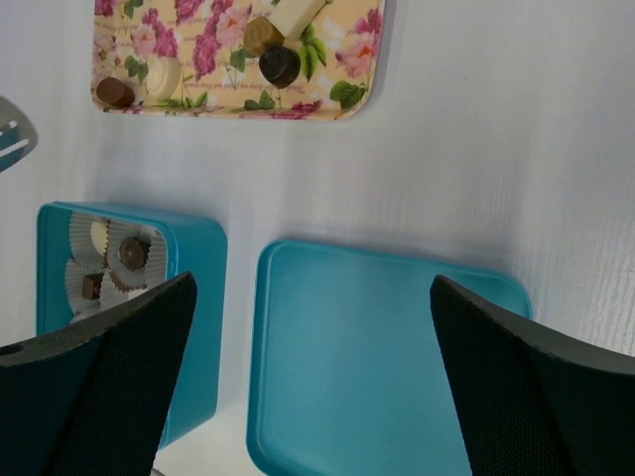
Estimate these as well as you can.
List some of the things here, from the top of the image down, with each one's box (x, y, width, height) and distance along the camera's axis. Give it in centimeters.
floral tray: [91, 0, 293, 121], 26.1 cm
caramel brown candy: [243, 16, 42, 41], 27.0 cm
white chocolate candy: [283, 38, 20, 15], 27.5 cm
dark chocolate candy: [259, 47, 42, 41], 26.7 cm
white chocolate candy: [146, 57, 36, 44], 32.9 cm
caramel brown candy: [96, 77, 39, 30], 35.5 cm
teal box: [37, 202, 190, 246], 29.5 cm
white paper candy cup: [68, 212, 39, 58], 38.7 cm
white paper candy cup: [107, 220, 42, 71], 35.0 cm
white chocolate candy: [90, 221, 18, 35], 38.1 cm
white paper candy cup: [145, 229, 22, 60], 33.6 cm
dark chocolate candy: [119, 237, 31, 34], 35.4 cm
white paper candy cup: [64, 260, 37, 55], 38.8 cm
dark chocolate candy: [81, 273, 22, 27], 38.6 cm
white paper candy cup: [99, 274, 29, 37], 36.2 cm

